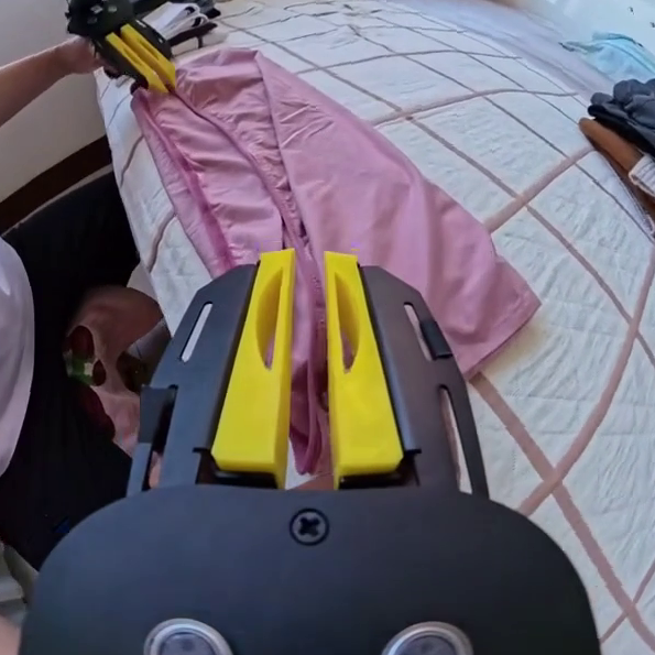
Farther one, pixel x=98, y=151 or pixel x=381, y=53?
Pixel x=98, y=151.
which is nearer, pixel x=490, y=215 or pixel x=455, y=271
Pixel x=455, y=271.
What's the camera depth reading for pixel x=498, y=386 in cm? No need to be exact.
About 21 cm.
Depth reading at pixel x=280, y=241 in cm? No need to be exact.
About 23 cm.
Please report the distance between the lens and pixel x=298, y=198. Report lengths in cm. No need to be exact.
About 25 cm.
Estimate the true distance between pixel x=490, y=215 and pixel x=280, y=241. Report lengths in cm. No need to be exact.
About 22 cm.
